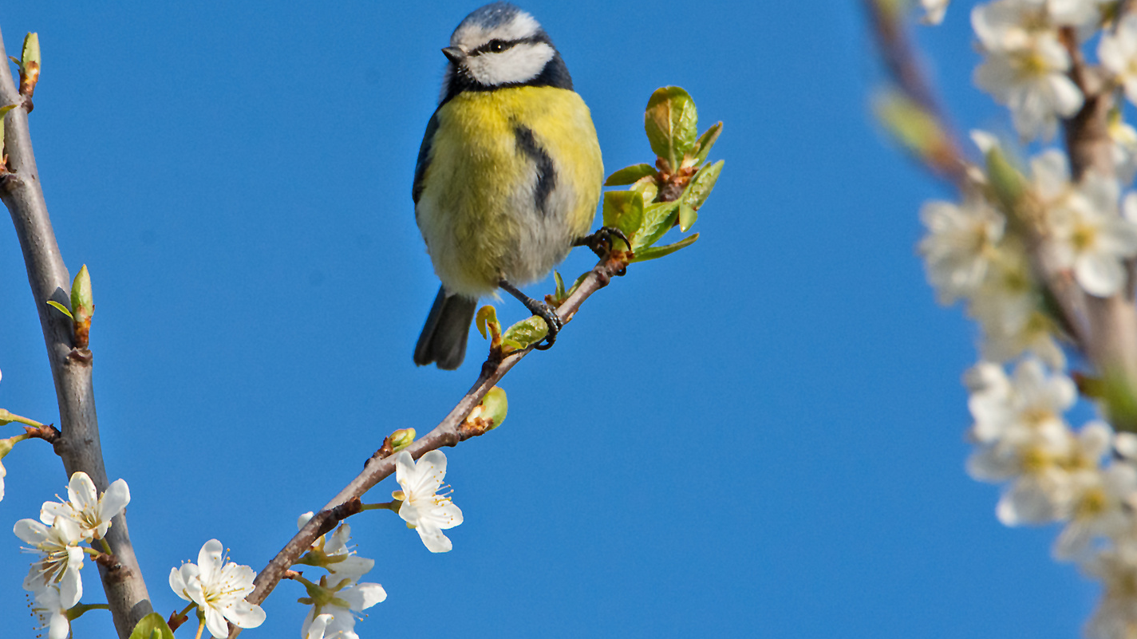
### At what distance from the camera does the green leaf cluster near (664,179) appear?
47.8 cm.

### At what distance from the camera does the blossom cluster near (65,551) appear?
39.9 cm.

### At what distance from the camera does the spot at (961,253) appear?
31.1 cm.

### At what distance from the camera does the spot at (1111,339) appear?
30.1 cm.

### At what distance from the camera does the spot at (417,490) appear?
41.2 cm.

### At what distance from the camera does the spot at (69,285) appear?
42.5 cm.

